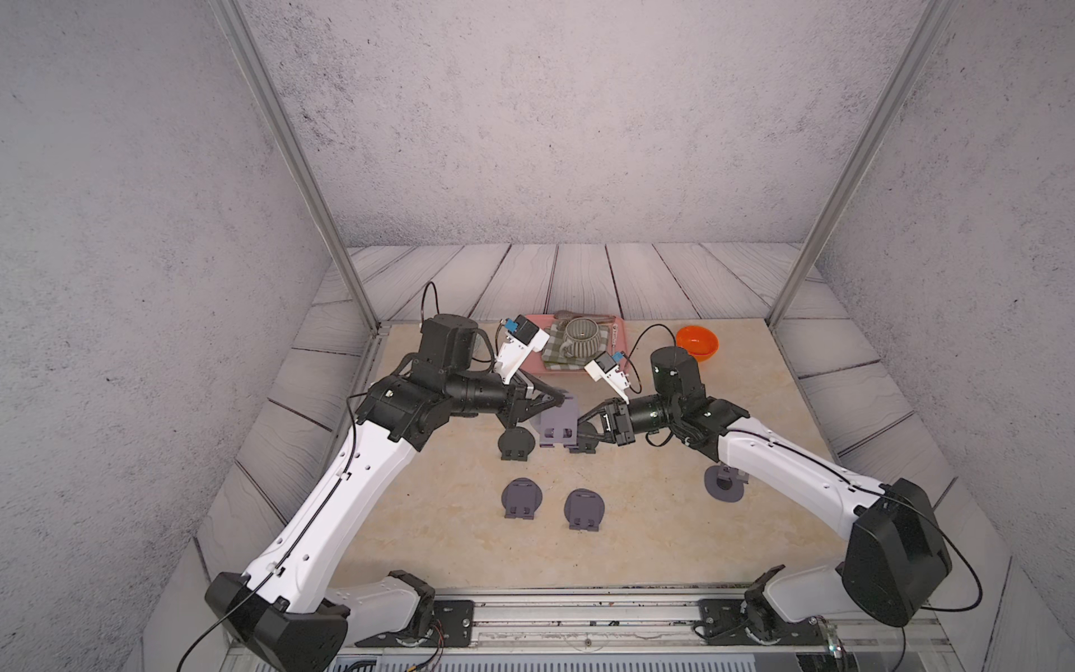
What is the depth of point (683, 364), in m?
0.618
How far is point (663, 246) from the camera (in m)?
1.087
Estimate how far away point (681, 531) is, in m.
0.855
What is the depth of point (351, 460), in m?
0.438
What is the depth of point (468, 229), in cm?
105.1
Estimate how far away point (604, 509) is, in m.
0.883
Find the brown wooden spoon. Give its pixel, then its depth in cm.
(565, 315), 124.0 cm
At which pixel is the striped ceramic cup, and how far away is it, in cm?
(583, 342), 108.1 cm
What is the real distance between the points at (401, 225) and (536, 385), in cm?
66.5
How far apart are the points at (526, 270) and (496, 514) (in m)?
0.618
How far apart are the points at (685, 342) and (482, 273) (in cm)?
58.0
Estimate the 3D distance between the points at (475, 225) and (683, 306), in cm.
63.5
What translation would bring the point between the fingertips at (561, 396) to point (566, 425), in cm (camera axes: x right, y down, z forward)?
0.8, 4.5, 0.3
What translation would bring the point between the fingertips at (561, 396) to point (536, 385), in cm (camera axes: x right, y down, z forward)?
-3.6, -2.0, -4.4
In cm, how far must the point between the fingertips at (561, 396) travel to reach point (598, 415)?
7.9
